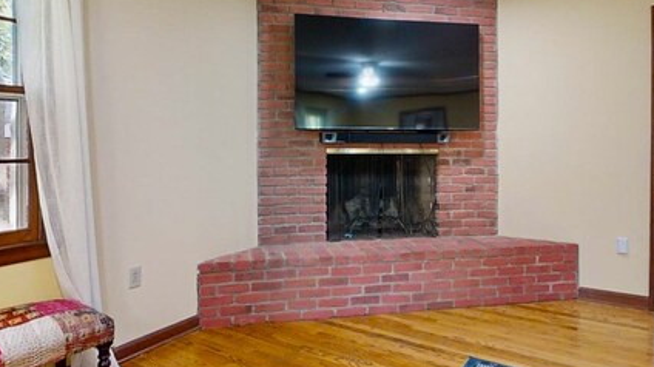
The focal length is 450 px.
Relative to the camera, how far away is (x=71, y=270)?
203cm

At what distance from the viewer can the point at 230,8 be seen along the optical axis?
3.09 meters

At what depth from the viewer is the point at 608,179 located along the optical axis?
3613mm

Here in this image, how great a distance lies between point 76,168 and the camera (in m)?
2.03

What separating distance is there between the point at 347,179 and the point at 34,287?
241 cm

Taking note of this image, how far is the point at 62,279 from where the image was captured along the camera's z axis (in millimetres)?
1996

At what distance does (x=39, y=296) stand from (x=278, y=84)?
2.12 metres

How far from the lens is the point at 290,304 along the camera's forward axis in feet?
10.2

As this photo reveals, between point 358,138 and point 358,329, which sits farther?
point 358,138

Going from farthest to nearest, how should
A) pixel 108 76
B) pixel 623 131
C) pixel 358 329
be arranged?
pixel 623 131 → pixel 358 329 → pixel 108 76

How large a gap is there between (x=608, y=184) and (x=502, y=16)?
1.54 m

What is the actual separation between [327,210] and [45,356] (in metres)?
2.36

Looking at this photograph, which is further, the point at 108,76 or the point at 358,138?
the point at 358,138

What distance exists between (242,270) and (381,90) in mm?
1710

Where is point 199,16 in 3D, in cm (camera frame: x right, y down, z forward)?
(-83, -109, 284)

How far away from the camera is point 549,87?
12.3ft

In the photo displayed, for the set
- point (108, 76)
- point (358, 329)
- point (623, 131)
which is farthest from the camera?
point (623, 131)

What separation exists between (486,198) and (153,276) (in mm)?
2720

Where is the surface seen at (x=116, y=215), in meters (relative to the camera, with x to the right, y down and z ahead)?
(-1.16, 0.17, 2.38)

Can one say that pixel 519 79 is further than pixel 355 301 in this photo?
Yes

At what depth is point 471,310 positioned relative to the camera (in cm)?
341

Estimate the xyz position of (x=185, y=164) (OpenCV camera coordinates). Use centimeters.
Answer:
(-90, -12, 279)

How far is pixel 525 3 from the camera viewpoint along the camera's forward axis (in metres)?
3.76
